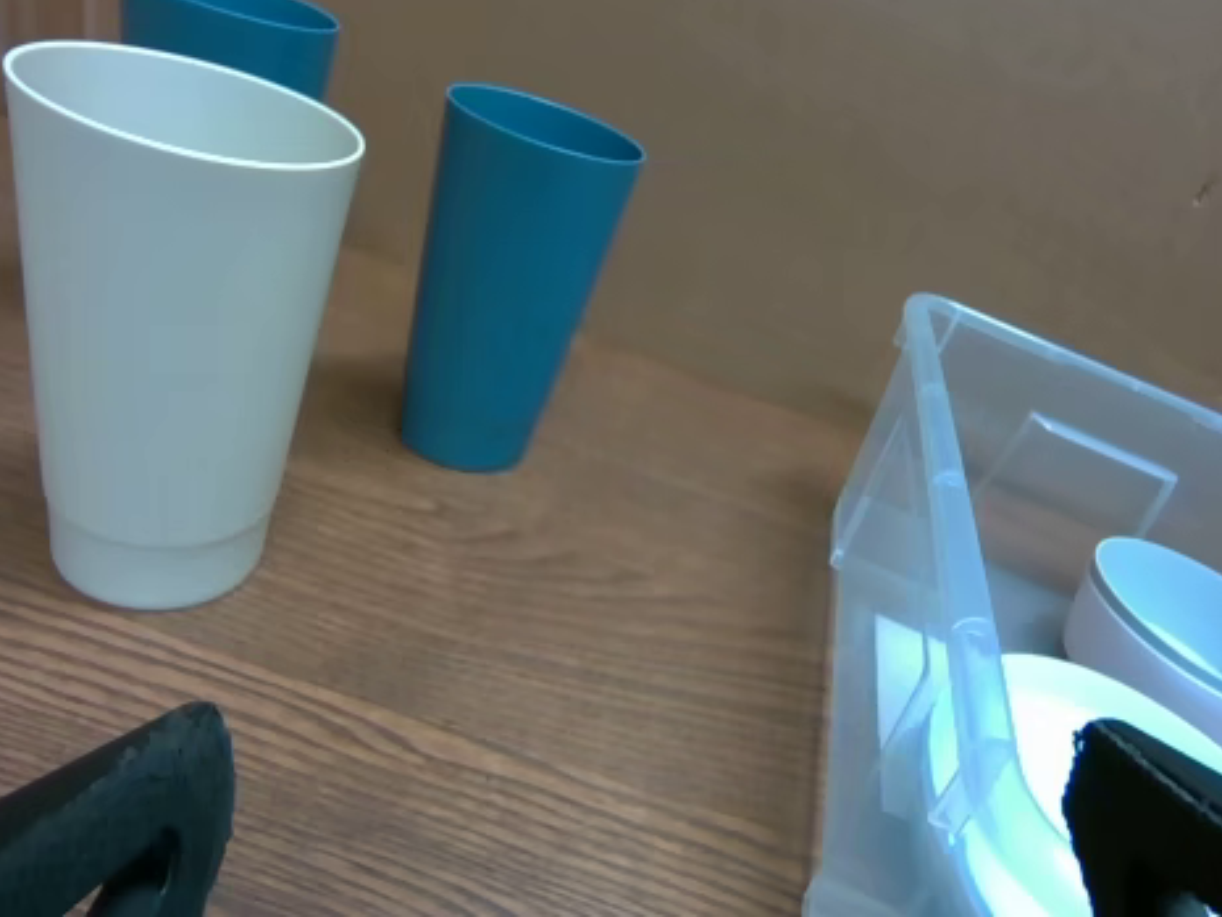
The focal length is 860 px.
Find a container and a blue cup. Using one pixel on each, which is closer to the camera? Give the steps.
Container: pixel (1031, 455), depth ≈ 49.0 cm
Blue cup: pixel (534, 179), depth ≈ 34.0 cm
Depths: 34.0 < 49.0
Answer: blue cup
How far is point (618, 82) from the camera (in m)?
0.535
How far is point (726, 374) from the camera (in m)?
0.623
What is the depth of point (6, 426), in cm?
33.9
